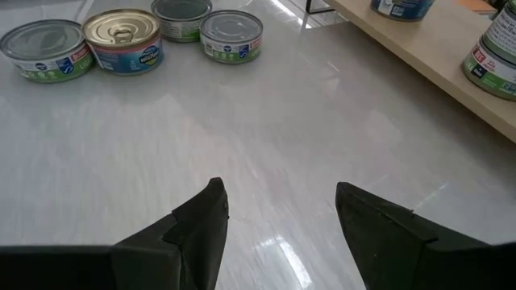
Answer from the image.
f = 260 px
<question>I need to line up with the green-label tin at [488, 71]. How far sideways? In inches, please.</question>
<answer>9 in right</answer>
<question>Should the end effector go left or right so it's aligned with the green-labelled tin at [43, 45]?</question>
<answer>left</answer>
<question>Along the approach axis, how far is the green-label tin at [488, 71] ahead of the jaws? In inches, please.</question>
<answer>7 in</answer>
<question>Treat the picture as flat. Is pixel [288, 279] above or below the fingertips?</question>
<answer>below</answer>
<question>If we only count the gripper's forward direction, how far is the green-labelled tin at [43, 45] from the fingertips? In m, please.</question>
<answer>0.22 m</answer>
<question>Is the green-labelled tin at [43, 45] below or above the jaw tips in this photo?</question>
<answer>above</answer>
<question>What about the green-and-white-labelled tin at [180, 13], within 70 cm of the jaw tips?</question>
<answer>yep</answer>
